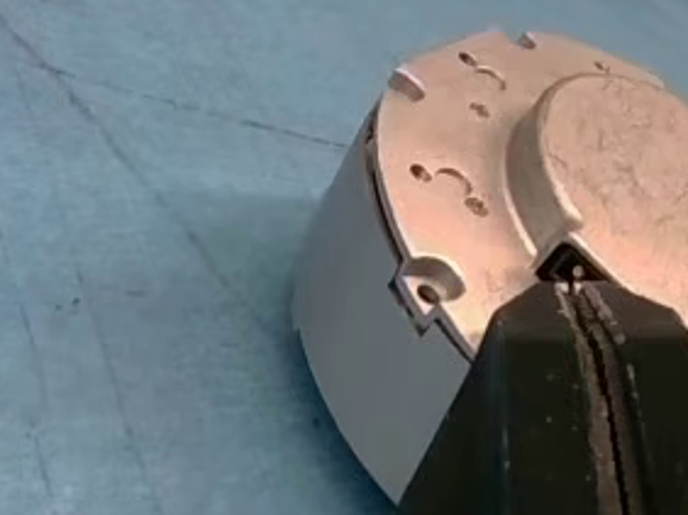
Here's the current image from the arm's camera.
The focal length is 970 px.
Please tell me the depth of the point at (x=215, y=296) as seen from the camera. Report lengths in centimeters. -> 14.9 cm
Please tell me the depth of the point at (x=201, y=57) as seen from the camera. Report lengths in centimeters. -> 19.9 cm
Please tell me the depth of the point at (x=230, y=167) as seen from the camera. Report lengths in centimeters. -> 17.5 cm
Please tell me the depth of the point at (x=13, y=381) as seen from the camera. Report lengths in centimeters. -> 12.3 cm
